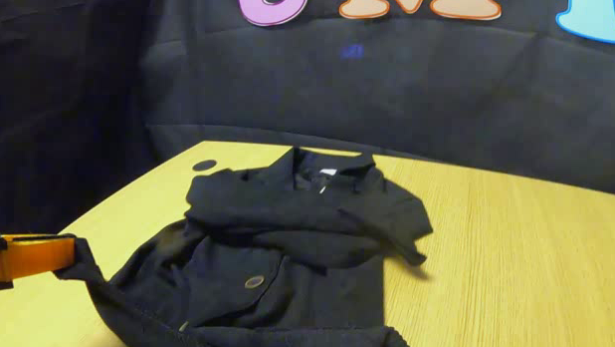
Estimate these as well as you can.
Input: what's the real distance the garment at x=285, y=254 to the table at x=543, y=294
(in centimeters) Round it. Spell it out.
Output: Twenty-eight centimetres.
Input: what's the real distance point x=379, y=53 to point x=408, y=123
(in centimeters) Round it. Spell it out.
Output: Twenty centimetres.
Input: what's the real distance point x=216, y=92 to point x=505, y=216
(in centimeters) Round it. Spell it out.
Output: Ninety-one centimetres.
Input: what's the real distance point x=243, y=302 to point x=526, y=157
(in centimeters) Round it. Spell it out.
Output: Sixty-three centimetres.
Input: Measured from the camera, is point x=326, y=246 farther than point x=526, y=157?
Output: No.
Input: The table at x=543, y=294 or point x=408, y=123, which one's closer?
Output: The table at x=543, y=294.
